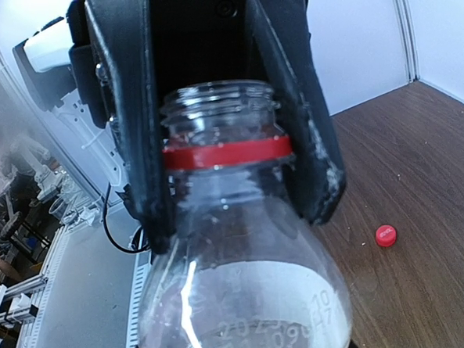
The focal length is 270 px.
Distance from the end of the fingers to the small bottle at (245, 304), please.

approximately 4.5 cm

